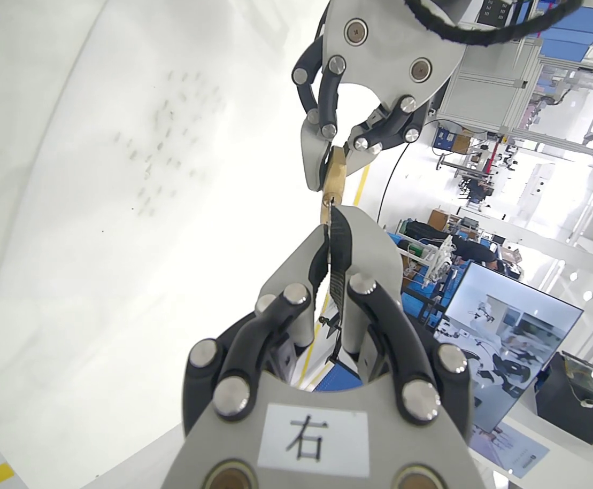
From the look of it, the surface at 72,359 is 0.276 meters from the camera.
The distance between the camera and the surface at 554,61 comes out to 2.004 meters.
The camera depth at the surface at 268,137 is 0.322 meters.
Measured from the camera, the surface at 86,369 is 0.294 meters away.
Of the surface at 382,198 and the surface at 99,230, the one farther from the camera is the surface at 382,198.
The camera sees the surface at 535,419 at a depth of 2.422 meters.
